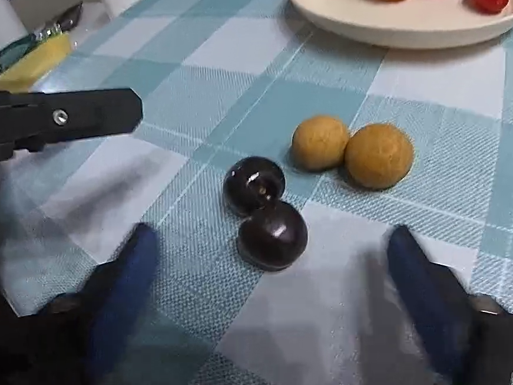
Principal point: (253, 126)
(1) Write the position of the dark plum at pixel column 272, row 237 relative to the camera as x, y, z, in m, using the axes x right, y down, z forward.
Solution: (0.000, 0.035, 0.126)
